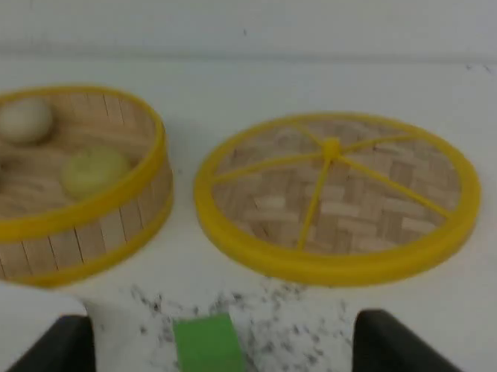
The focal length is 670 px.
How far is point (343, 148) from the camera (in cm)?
54.6
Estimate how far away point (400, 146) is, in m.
0.56
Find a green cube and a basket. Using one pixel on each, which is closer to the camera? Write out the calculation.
Green cube: pixel (206, 338), depth: about 39.4 cm
Basket: pixel (24, 236), depth: about 45.9 cm
Comparison: 39.4 < 45.9
Answer: green cube
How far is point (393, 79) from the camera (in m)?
0.71
